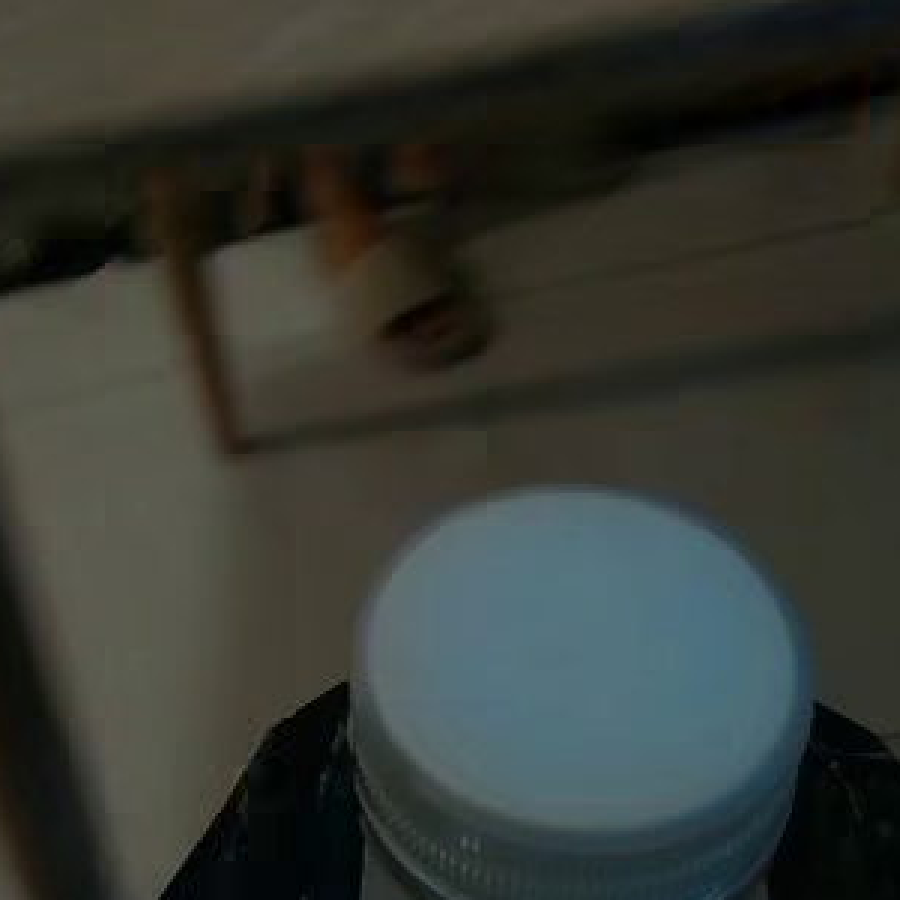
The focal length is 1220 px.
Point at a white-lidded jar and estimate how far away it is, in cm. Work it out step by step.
Pixel: (584, 674)
Edge pixels: (368, 839), (771, 849)
Size in pixels = √((771 - 368)² + (849 - 839)²) = 403 px
Actual size ≈ 2.6 cm
Distance = focal length × actual size / size in pixels = 1220 × 2.6 / 403 = 7.9 cm
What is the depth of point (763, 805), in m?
0.076
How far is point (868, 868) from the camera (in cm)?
7.4
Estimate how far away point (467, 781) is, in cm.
7.4
